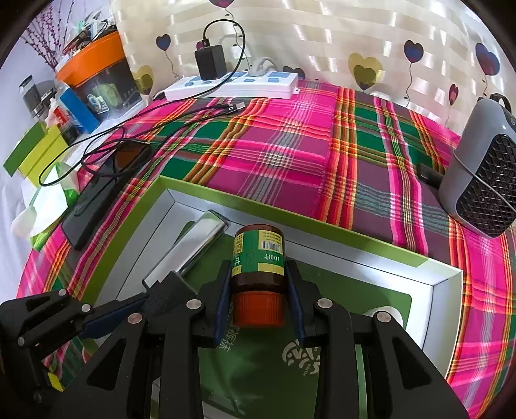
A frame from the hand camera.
From the camera's view, which side of the brown pill bottle at (258,282) faces away from the black phone, right or left, so a sideways reach there won't hit the black phone?
right
In a left-right flipped copy of this picture, which side would the brown pill bottle at (258,282) be on relative to the black phone, right or left?
left
When painting this scene from back to front, would the brown pill bottle at (258,282) be painted before the black phone?
no
Using a camera frame where z increases straight out from the lens, is the z value of the brown pill bottle at (258,282) larger than that of the black phone?
no
